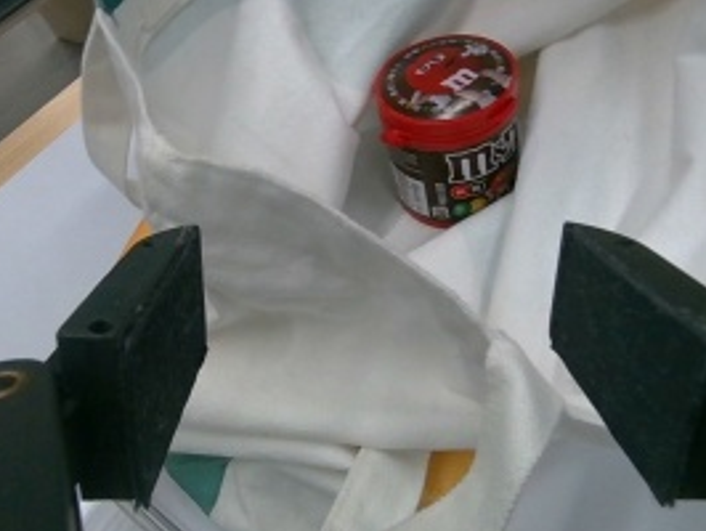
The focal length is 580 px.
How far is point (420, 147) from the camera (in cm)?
25.6
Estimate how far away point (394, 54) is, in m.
0.282
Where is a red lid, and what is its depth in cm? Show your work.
Position in the image: (444, 86)
Edges: (375, 92), (516, 92)
Size in the image = 516 - 375 = 141 px
Real size ≈ 6.2 cm
Depth = focal length · real size / size in the image = 580 · 6.2 / 141 = 25.5 cm
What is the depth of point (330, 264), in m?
0.171
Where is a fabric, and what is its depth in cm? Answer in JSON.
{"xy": [699, 131], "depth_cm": 22.6}
